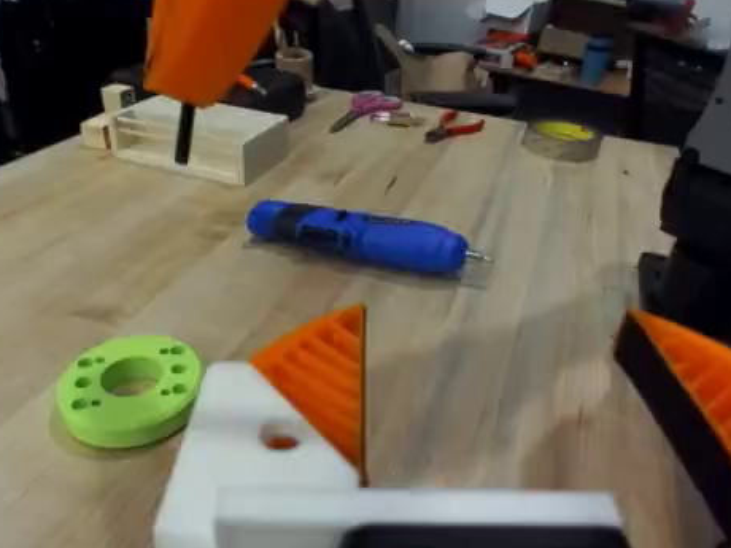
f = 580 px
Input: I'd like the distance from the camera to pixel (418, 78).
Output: 67 inches
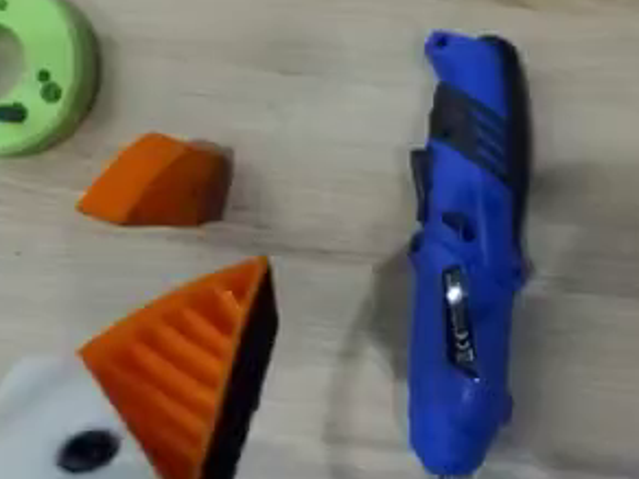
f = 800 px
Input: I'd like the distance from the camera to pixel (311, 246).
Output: 16 inches
